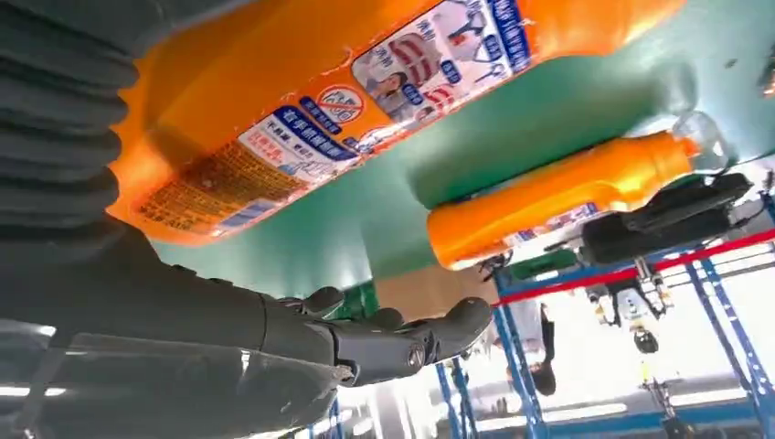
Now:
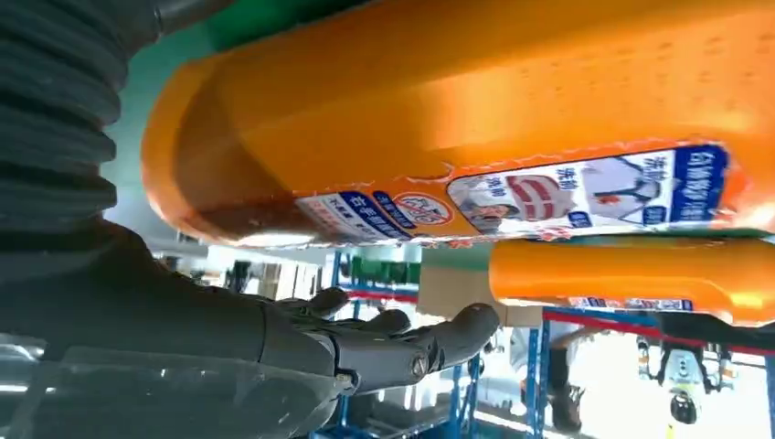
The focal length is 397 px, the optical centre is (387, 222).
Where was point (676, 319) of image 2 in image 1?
[599, 247]
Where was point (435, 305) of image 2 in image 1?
hidden
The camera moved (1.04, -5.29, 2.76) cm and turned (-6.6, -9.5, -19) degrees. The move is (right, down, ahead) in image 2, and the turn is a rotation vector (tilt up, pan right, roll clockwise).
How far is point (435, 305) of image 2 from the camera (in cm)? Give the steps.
In image 1: hidden, so can't triangulate
Depth ~ 80.5 cm
